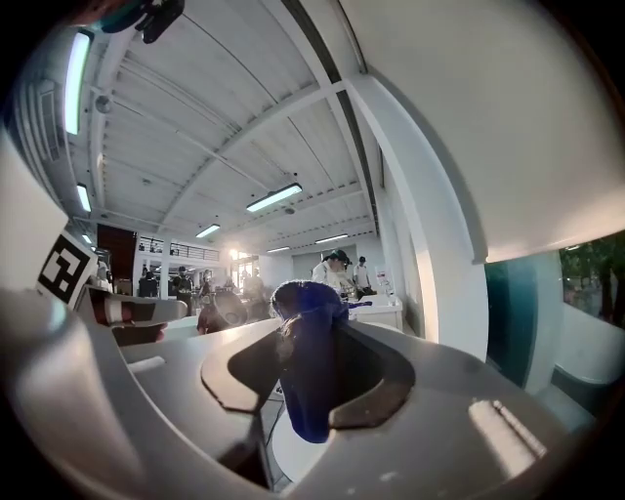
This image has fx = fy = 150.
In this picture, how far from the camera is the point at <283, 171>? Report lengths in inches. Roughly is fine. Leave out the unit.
89

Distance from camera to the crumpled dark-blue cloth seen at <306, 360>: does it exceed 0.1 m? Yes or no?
No.

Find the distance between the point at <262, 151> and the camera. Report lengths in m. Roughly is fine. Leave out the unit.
1.82

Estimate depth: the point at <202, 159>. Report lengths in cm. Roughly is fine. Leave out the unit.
169

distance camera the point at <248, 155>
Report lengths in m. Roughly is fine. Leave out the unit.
1.84

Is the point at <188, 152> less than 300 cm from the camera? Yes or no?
Yes.

